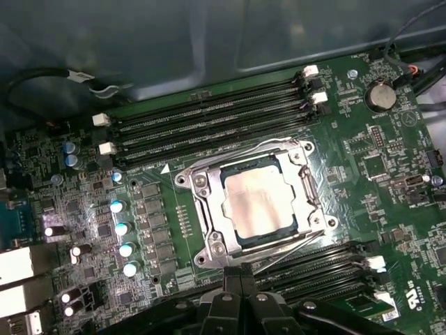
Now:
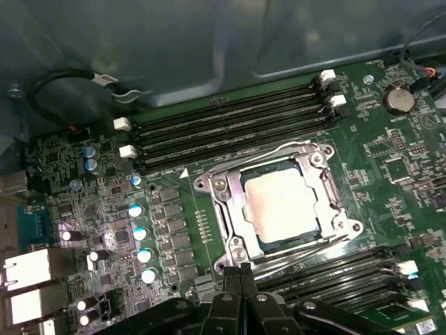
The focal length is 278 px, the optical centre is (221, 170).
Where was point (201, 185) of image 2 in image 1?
[182, 181]
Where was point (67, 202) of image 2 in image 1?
[49, 196]
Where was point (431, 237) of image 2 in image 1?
[402, 232]
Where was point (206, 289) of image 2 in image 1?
[186, 281]
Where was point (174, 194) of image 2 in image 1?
[155, 190]
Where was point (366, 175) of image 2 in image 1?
[345, 172]
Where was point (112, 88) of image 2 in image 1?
[89, 84]
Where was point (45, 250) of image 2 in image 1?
[27, 248]
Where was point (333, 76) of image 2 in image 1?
[316, 72]
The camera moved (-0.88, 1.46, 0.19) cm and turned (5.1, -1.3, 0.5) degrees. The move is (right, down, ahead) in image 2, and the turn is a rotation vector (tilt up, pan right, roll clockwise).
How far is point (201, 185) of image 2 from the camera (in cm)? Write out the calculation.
In image 1: (182, 181)
Lens distortion: small
Without the rotation = (182, 181) rotated by (-5.1, 1.3, -0.5) degrees = (188, 206)
Shift in y = 206 − 185 = 21 px
Pixels from centre = 206 − 170 = 36 px
Depth = (focal length × move down − pixels from centre × move ahead) / shift = (278 × 1.46 − 36 × 0.19) / 21 = (405.88 − 6.84) / 21 = 399.04 / 21 = 19.0 cm
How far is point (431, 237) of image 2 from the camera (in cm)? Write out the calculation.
In image 1: (402, 232)
Lens distortion: small
Without the rotation = (402, 232) rotated by (-5.1, 1.3, -0.5) degrees = (416, 258)
Shift in y = 258 − 237 = 21 px
Pixels from centre = 258 − 170 = 88 px
Depth = (focal length × move down − pixels from centre × move ahead) / shift = (278 × 1.46 − 88 × 0.19) / 21 = (405.88 − 16.72) / 21 = 389.16 / 21 = 18.5 cm
